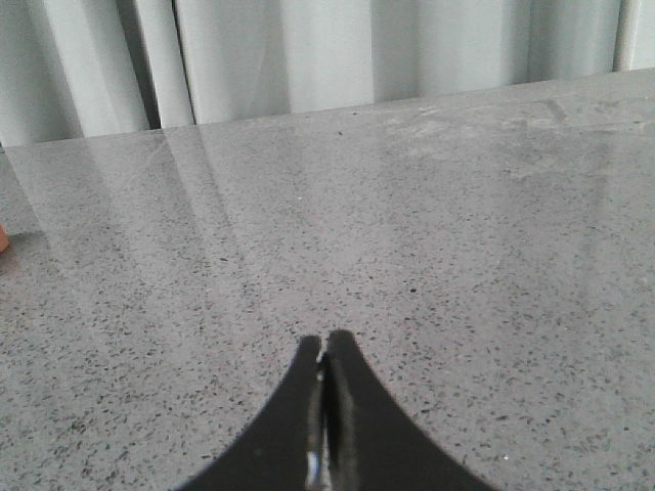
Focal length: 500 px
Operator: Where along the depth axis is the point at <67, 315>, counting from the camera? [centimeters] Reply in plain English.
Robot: In this image, the depth of the point at <67, 315> is roughly 28.9 cm.
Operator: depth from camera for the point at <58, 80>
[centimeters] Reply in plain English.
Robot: In this image, the depth of the point at <58, 80> is roughly 65.0 cm.
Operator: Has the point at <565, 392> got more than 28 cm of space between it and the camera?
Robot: No.
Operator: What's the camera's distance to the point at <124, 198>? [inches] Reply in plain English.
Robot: Along the camera's viewing axis, the point at <124, 198> is 17.5 in out.
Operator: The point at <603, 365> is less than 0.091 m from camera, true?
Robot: No.
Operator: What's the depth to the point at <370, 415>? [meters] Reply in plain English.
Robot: The point at <370, 415> lies at roughly 0.079 m from the camera.
